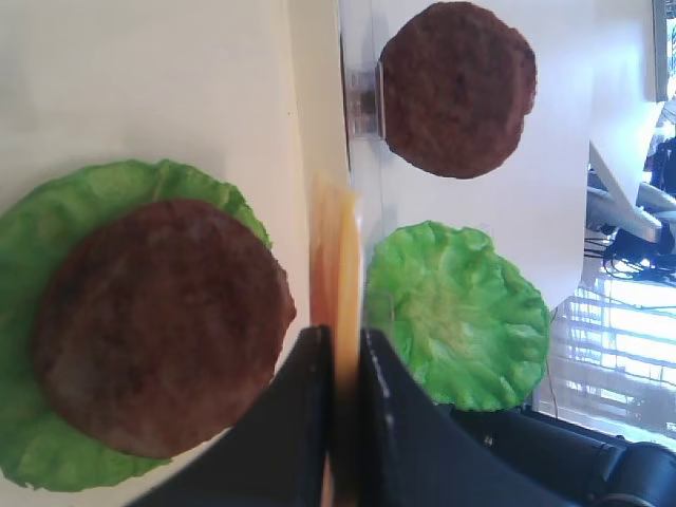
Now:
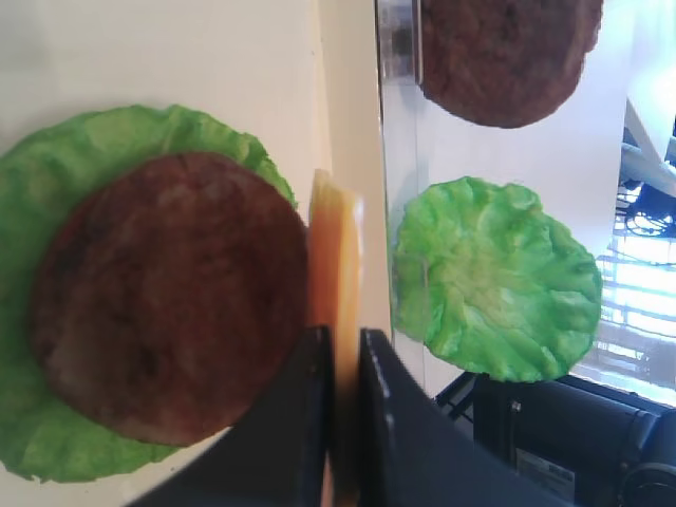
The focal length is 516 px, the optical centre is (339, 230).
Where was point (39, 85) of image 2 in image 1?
[50, 142]
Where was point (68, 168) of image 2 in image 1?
[72, 212]
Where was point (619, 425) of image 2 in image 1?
[585, 458]
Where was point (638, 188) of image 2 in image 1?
[614, 233]
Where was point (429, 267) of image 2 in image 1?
[397, 303]
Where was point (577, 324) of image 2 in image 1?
[529, 355]
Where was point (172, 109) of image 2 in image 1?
[163, 163]
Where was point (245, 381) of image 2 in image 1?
[220, 401]
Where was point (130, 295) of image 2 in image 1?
[121, 320]
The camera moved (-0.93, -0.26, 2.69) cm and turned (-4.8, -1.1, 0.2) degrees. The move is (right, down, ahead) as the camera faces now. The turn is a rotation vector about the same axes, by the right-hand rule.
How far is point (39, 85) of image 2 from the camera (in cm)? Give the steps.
In image 1: (50, 142)
Lens distortion: small
With the camera's turn undone = (50, 142) rotated by (4.8, 1.1, -0.2) degrees = (57, 99)
Disparity in x = 57 − 39 = 18 px
Pixels from centre = 57 − 339 = -282 px
Depth = (focal length × move right − pixels from centre × move ahead) / disparity = (516 × (-0.93) − (-282) × 2.69) / 18 = (-479.88 − (-758.58)) / 18 = 278.7 / 18 = 15.5 cm
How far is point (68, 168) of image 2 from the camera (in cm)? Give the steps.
In image 1: (72, 212)
Lens distortion: small
With the camera's turn undone = (72, 212) rotated by (4.8, 1.1, -0.2) degrees = (83, 170)
Disparity in x = 83 − 68 = 15 px
Pixels from centre = 83 − 339 = -256 px
Depth = (focal length × move right − pixels from centre × move ahead) / disparity = (516 × (-0.93) − (-256) × 2.69) / 15 = (-479.88 − (-688.64)) / 15 = 208.76 / 15 = 13.9 cm
